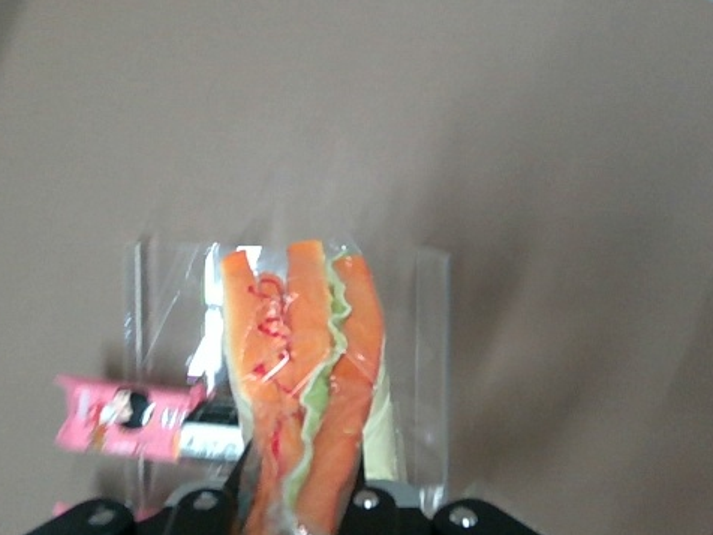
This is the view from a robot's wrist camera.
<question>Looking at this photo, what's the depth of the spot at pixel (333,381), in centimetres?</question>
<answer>About 15.2 centimetres.</answer>
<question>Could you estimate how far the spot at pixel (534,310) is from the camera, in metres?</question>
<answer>About 0.478 metres.</answer>
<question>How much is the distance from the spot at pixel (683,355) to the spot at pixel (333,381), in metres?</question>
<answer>About 0.427 metres.</answer>
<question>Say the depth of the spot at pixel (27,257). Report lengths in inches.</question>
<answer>About 19.1 inches.</answer>
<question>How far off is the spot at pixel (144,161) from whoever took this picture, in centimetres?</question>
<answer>About 47.9 centimetres.</answer>
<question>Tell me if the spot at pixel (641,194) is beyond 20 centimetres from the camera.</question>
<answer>Yes.</answer>
